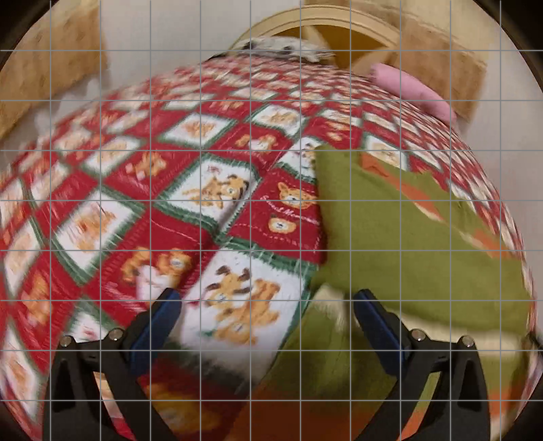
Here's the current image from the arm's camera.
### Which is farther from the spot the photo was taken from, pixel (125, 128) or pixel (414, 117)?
pixel (414, 117)

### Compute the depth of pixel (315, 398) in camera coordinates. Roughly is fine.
8 cm

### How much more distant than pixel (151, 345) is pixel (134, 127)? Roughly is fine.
20 cm

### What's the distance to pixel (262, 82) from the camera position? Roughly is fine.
47 cm

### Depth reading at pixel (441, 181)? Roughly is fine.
26 cm

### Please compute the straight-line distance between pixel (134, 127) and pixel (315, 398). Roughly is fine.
40 cm

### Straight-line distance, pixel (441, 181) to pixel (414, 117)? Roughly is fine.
53 cm

